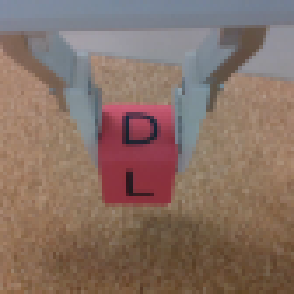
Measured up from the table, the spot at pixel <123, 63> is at 0 mm.
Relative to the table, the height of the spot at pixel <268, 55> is 18 mm.
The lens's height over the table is 201 mm.
